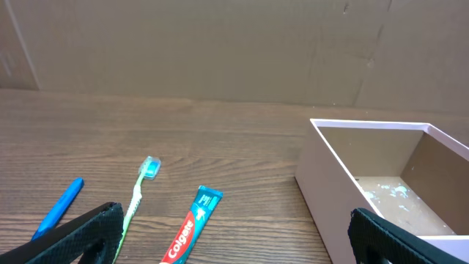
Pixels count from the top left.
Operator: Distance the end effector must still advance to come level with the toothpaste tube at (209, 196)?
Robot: Roughly 174 millimetres.
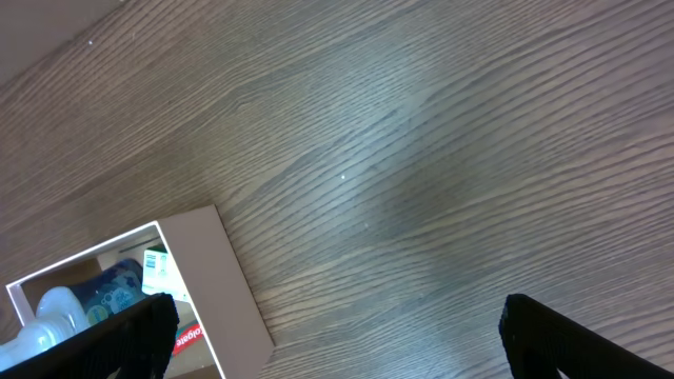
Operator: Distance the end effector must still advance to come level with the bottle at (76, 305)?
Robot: Roughly 179 millimetres.
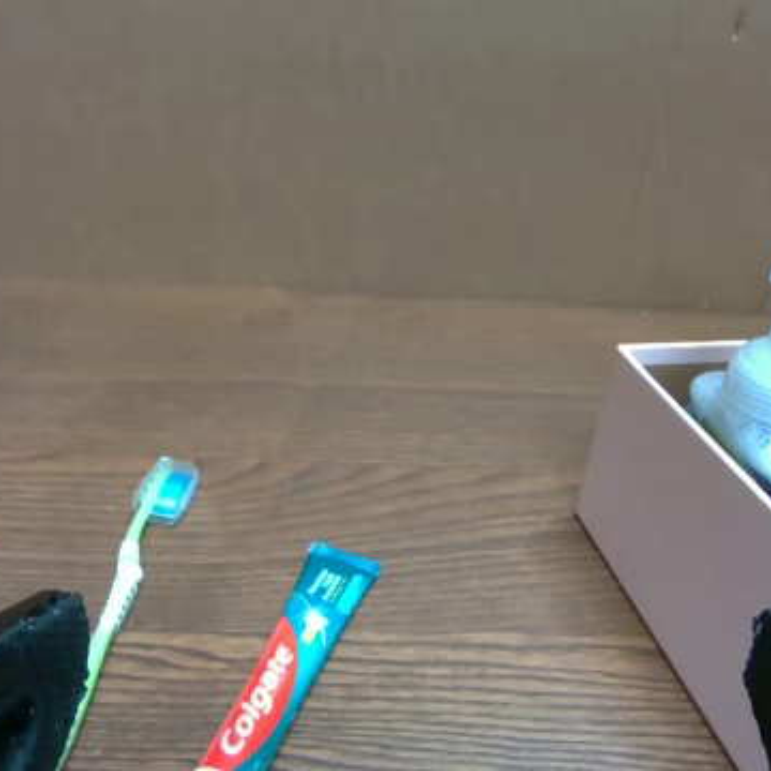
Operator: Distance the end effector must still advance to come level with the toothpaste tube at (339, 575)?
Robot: Roughly 174 millimetres.
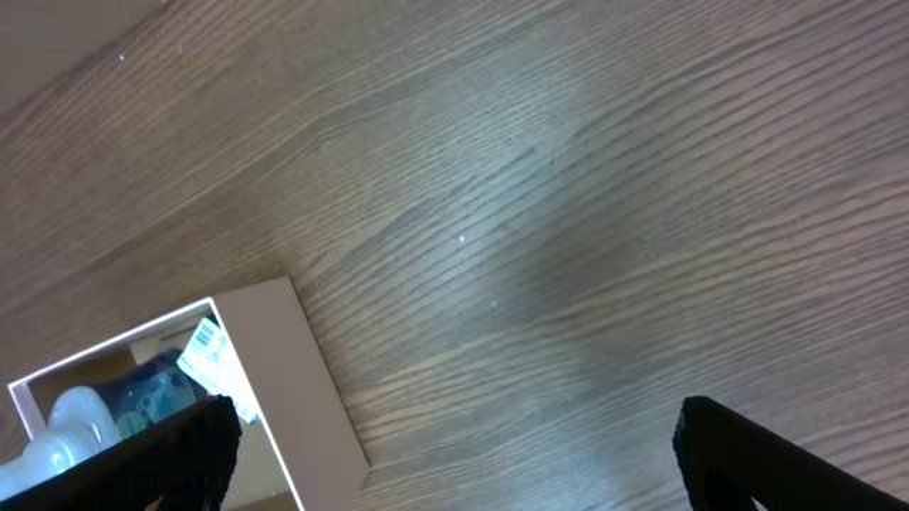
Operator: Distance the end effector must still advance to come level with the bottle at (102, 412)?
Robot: Roughly 180 millimetres.
